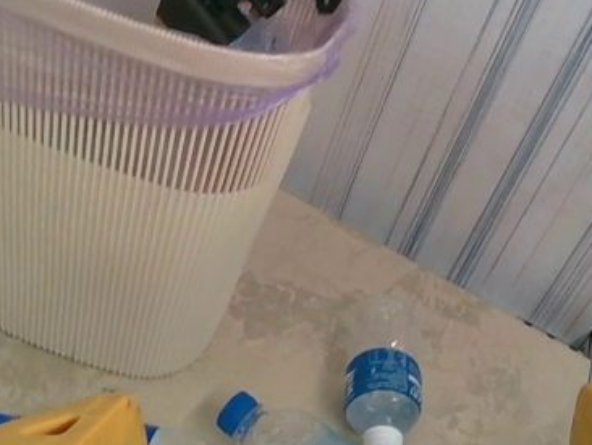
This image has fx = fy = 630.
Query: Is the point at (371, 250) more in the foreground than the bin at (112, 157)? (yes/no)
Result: No.
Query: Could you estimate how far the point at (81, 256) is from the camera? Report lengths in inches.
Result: 17.7 in.
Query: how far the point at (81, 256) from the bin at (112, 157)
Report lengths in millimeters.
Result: 92 mm.
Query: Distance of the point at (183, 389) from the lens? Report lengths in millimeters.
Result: 531 mm.
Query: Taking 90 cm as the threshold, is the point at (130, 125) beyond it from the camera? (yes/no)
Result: No.
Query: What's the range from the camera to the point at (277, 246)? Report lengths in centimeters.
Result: 71.3 cm.
